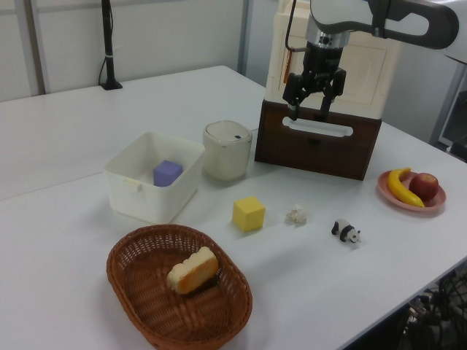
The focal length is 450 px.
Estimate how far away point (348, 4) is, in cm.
70.1
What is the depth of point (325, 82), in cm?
94.8
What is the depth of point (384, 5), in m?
0.662
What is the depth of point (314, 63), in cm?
90.6
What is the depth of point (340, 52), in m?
0.899
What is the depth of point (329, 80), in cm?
94.9
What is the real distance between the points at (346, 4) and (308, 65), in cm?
22.1
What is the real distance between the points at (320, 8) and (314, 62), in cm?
17.8
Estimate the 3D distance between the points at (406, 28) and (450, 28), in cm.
6.1
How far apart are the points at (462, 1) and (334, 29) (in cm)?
19.5
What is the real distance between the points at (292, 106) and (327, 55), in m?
0.127
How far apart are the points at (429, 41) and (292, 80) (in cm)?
32.8
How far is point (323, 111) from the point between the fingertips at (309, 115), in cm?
4.3
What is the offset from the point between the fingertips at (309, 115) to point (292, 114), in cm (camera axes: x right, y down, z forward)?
-4.3, 0.4, -3.8
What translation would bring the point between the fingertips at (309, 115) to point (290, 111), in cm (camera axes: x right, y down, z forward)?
-4.6, -0.5, -3.7
